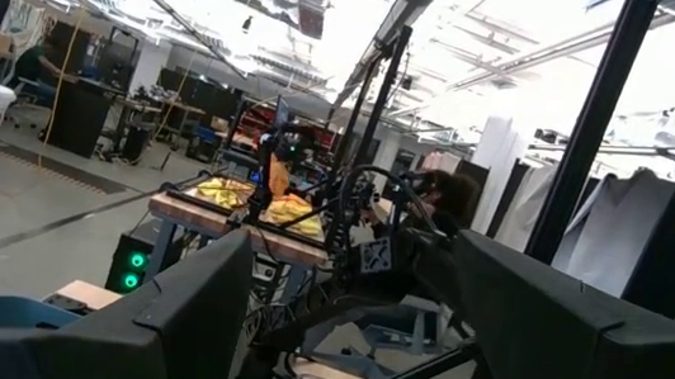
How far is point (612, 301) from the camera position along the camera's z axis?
0.232ft

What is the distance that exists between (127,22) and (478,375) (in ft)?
19.39

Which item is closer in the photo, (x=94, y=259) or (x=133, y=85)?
(x=94, y=259)

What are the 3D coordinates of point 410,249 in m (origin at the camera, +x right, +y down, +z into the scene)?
(0.074, 0.061, 0.424)

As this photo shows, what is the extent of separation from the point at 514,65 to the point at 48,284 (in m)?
4.53

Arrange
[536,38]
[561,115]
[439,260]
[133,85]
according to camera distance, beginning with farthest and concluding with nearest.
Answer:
[133,85], [561,115], [536,38], [439,260]

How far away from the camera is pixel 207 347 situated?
0.07 m

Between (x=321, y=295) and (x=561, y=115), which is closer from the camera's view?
(x=321, y=295)

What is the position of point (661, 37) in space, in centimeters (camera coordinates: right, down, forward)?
(239.0, -112.5, 307.3)

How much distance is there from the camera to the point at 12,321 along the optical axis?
0.50 metres

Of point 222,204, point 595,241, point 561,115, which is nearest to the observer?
point 222,204

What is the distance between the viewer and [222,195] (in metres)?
2.06

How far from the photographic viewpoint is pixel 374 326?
2.18 meters

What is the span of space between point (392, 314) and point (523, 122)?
343.1cm

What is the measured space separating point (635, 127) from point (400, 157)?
2509 mm

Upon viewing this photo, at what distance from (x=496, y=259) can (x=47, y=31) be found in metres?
6.31

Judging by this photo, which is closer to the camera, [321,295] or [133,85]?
[321,295]

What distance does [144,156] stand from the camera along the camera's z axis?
5.83 m

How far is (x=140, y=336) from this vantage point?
0.180 feet

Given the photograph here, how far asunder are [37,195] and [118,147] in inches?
80.25

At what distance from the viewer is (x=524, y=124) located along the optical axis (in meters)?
4.71

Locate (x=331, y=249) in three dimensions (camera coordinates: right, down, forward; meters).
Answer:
(-0.027, 0.265, 1.841)

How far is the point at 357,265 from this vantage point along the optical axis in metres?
0.47
